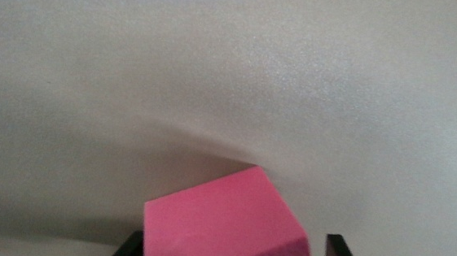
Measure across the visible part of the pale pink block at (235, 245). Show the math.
Physical size ≈ 6.4 cm
Endpoints: (144, 248), (307, 244)
Size in the image = √((307 - 144)² + (248 - 244)²) = 163 px
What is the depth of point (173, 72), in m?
0.138
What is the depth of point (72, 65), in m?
0.126
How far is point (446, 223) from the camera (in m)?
0.229
